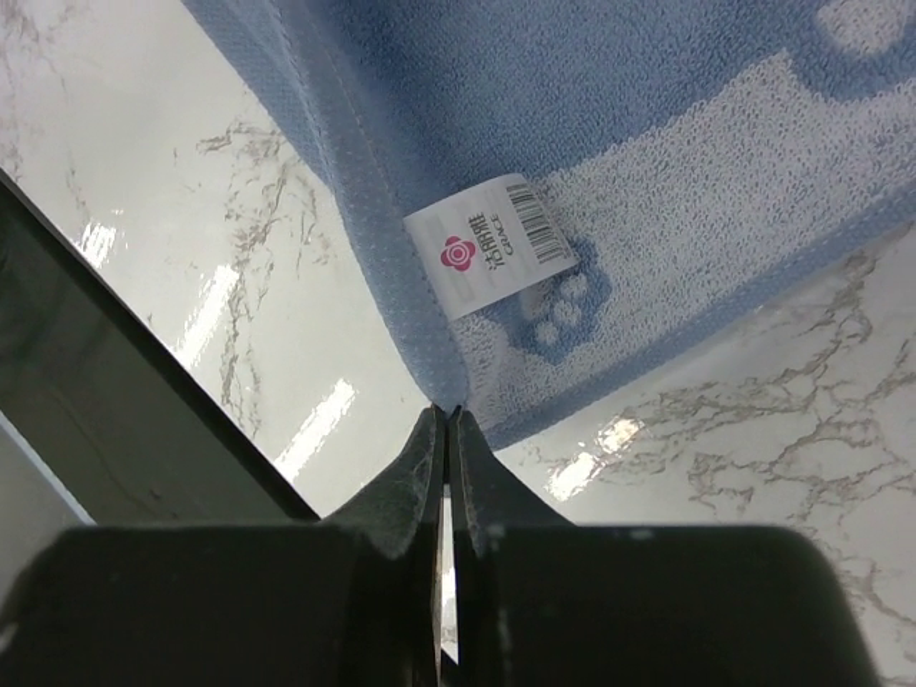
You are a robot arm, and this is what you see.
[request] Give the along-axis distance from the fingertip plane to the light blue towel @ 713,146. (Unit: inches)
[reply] 2.1 inches
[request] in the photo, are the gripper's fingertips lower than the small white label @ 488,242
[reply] Yes
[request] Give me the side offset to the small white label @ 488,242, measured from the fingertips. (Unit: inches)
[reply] 0.5 inches right
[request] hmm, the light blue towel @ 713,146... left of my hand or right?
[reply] Right
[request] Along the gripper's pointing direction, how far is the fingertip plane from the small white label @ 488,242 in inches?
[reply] 1.7 inches
